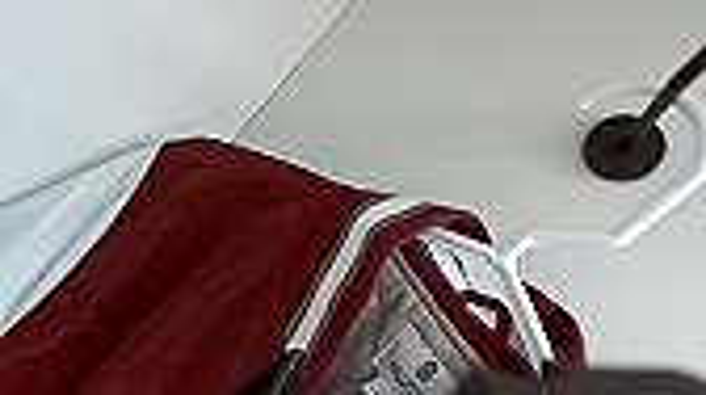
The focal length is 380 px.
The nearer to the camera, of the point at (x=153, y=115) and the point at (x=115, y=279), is the point at (x=115, y=279).
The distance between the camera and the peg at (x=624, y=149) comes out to 0.275 metres.
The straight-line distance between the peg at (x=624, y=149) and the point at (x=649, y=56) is 0.081 metres.
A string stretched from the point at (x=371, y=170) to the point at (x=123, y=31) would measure 0.218 metres.
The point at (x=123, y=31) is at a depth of 0.274 metres.
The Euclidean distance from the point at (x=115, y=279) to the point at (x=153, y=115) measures 0.141 metres.
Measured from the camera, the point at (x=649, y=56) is 0.290 metres away.
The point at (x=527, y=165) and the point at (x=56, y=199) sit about 0.364 metres from each other.
